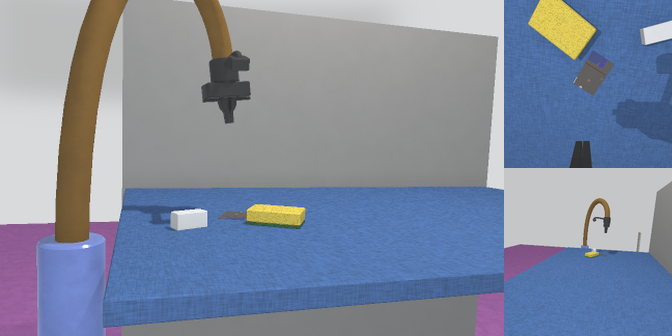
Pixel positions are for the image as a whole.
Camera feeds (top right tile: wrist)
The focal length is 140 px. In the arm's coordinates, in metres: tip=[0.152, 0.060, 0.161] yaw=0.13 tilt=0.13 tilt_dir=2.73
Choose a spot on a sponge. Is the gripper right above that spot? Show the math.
Sponge: at (562, 26)
Where the gripper would land: (598, 82)
Gap right in the picture: about -0.062 m
Gap up in the picture: about 0.112 m
Picture right, in the arm's axes = (cos(yaw), sin(yaw)) = (cos(0.13), sin(0.13)) = (0.992, 0.130)
Picture up, in the arm's axes = (-sin(yaw), cos(yaw)) = (-0.130, 0.992)
Move = gap right * picture right + gap up * picture up = -0.062 * (0.992, 0.130) + 0.112 * (-0.130, 0.992) = (-0.076, 0.103) m
Goal = tip + move = (0.152, 0.060) + (-0.076, 0.103) = (0.076, 0.163) m
Distance to move = sqrt((-0.076)^2 + 0.103^2) = 0.128 m
Lined up (within 0.02 m)? 0.128 >= 0.02, so no
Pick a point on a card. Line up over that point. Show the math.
Card: at (593, 73)
Where the gripper would land: (598, 82)
Gap right in the picture: about -0.010 m
Gap up in the picture: about 0.021 m
Picture right, in the arm's axes = (cos(yaw), sin(yaw)) = (cos(0.13), sin(0.13)) = (0.992, 0.130)
Picture up, in the arm's axes = (-sin(yaw), cos(yaw)) = (-0.130, 0.992)
Move = gap right * picture right + gap up * picture up = -0.010 * (0.992, 0.130) + 0.021 * (-0.130, 0.992) = (-0.013, 0.020) m
Goal = tip + move = (0.152, 0.060) + (-0.013, 0.020) = (0.139, 0.080) m
Distance to move = sqrt((-0.013)^2 + 0.020^2) = 0.024 m
Lined up before the move (within 0.02 m)? 0.024 >= 0.02, so no
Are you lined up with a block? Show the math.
Block: at (662, 31)
Where the gripper would land: (598, 82)
Gap right in the picture: about 0.110 m
Gap up in the picture: about 0.100 m
Picture right, in the arm's axes = (cos(yaw), sin(yaw)) = (cos(0.13), sin(0.13)) = (0.992, 0.130)
Picture up, in the arm's axes = (-sin(yaw), cos(yaw)) = (-0.130, 0.992)
Move = gap right * picture right + gap up * picture up = 0.110 * (0.992, 0.130) + 0.100 * (-0.130, 0.992) = (0.096, 0.114) m
Goal = tip + move = (0.152, 0.060) + (0.096, 0.114) = (0.248, 0.174) m
Distance to move = sqrt(0.096^2 + 0.114^2) = 0.149 m
Lined up (within 0.02 m)? 0.149 >= 0.02, so no
